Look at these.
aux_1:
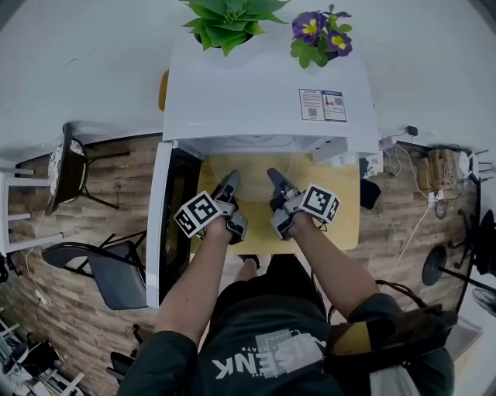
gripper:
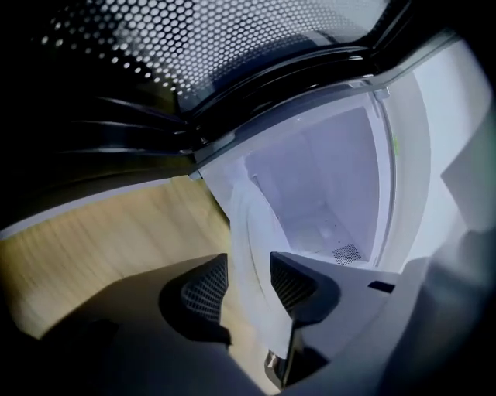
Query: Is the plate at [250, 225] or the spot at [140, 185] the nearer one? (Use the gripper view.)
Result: The spot at [140, 185]
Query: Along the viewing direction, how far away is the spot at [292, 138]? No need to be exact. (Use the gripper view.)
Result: 33 cm
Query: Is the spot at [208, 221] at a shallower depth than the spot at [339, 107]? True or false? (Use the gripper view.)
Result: False
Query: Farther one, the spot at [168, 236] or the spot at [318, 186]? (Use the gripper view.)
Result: The spot at [318, 186]
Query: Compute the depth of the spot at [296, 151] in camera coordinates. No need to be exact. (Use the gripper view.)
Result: 34 cm
